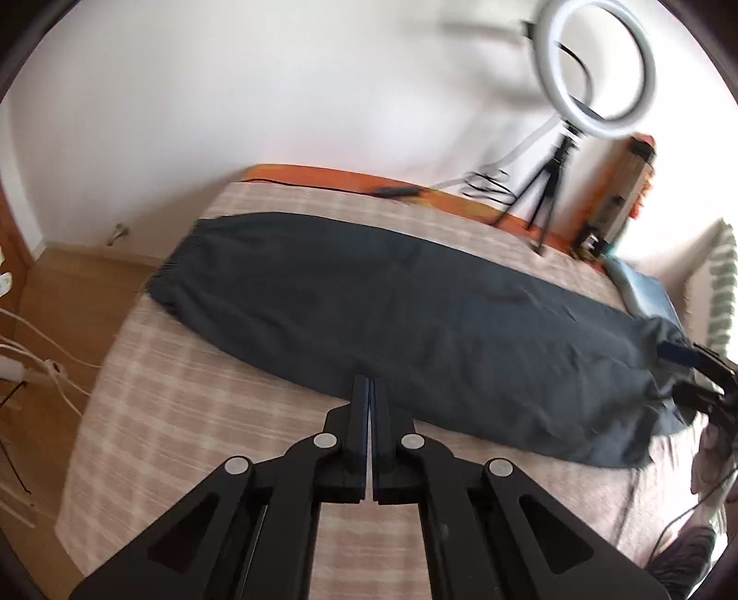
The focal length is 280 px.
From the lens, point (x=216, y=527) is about 4.4 centimeters away.
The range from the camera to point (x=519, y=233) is 44.6 centimeters.
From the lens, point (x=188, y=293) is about 22.9 centimeters away.
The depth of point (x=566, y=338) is 29.6 centimeters.
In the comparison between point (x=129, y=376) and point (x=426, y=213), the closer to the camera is point (x=129, y=376).
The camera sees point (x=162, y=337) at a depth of 20.9 centimeters.
